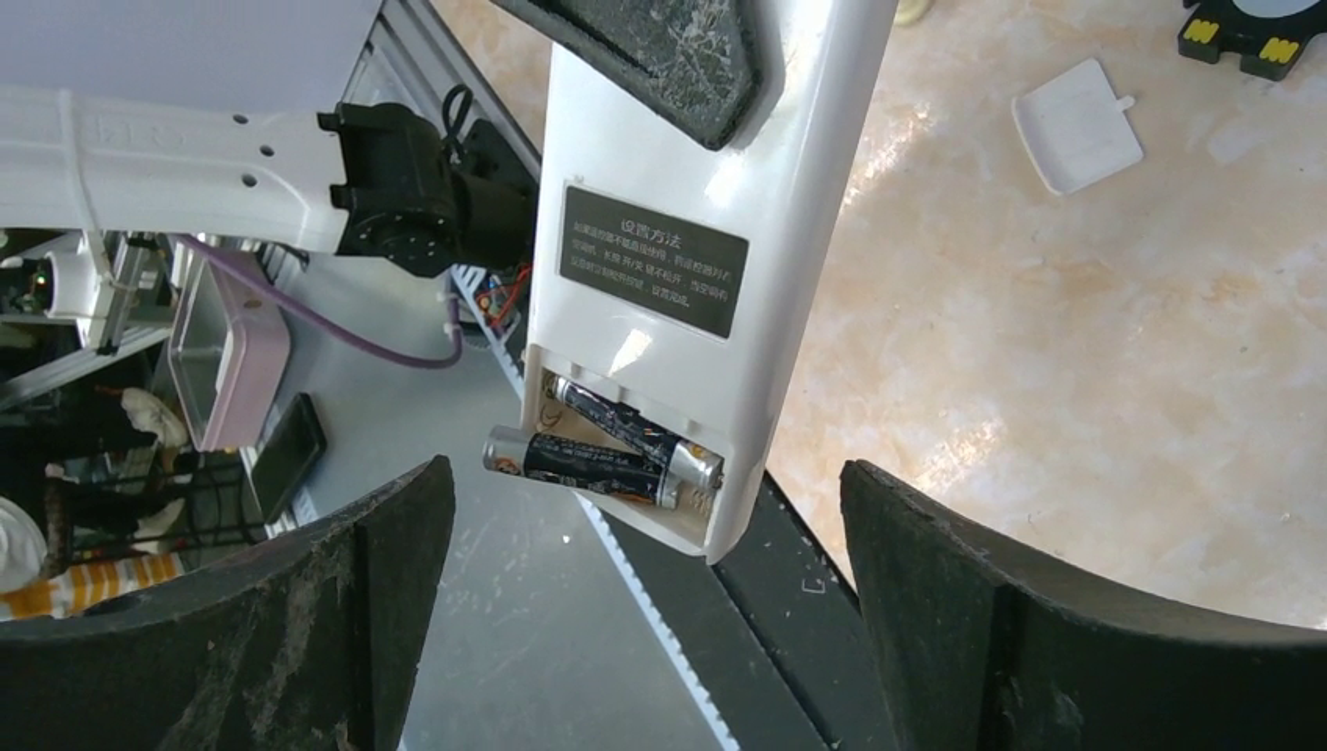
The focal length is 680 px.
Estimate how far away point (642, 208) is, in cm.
11.1
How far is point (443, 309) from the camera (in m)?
0.567
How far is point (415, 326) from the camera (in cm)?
59.5
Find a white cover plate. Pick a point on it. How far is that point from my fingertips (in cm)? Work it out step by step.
Where the fingertips would meet: pixel (645, 473), depth ≈ 14.9 cm
White cover plate: pixel (1078, 125), depth ≈ 28.3 cm
Ahead = object depth - fingertip depth = 28.3 - 14.9 = 13.4 cm
Right of the fingertips ≈ 18.0 cm
Down from the fingertips ≈ -12.8 cm
Total distance = √(ahead² + right² + down²) = √(13.4² + 18.0² + (-12.8)²) = 25.8 cm
